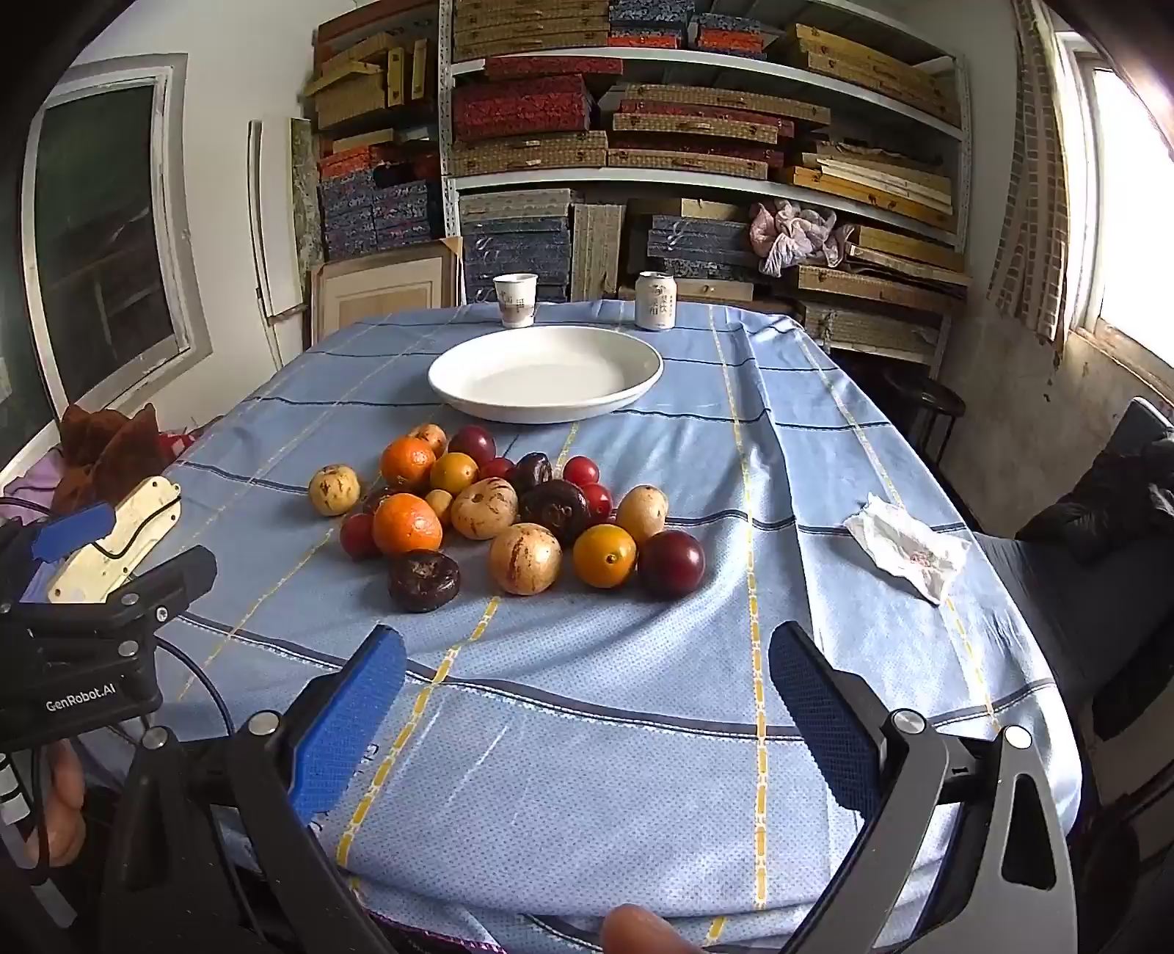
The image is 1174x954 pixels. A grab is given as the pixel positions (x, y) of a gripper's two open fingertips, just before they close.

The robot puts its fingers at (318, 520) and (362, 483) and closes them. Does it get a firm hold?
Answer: Yes

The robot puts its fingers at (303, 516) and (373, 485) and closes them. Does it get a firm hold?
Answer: Yes

